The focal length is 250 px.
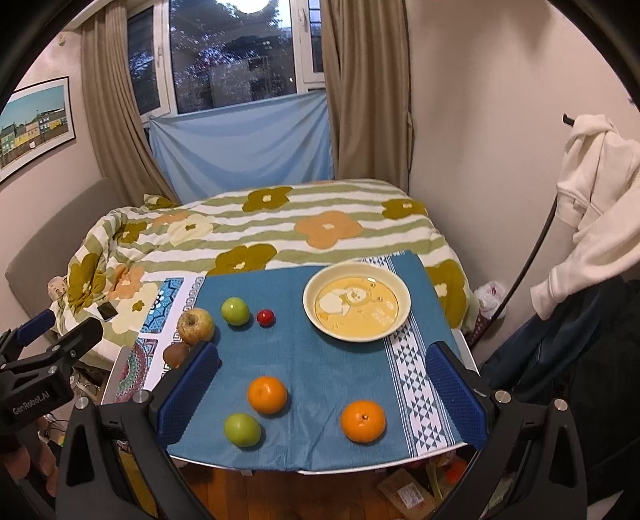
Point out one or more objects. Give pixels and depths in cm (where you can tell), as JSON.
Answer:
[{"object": "white hoodie", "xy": [591, 208]}, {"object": "bowl", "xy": [307, 300], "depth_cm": 45.2}]

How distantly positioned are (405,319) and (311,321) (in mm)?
171

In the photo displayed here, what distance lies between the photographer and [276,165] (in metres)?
1.575

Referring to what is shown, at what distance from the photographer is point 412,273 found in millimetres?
525

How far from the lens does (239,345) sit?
0.419 metres

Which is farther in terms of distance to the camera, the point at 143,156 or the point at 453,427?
the point at 143,156

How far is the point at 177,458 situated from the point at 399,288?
508mm

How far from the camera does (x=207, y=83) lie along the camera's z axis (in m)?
1.128

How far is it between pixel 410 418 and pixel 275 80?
5.823ft

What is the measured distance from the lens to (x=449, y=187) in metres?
1.056

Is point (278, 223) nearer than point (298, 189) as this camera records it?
Yes

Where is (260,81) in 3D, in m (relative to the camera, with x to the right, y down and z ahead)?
(-0.388, -1.250, 1.195)

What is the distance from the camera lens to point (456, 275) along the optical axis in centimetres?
73.8

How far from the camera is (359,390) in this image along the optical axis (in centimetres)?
34.5

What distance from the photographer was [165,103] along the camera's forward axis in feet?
3.692

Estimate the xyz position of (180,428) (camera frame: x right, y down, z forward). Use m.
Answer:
(-0.055, 0.060, 0.070)

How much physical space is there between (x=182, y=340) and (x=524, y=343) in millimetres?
662

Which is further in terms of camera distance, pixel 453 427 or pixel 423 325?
pixel 423 325
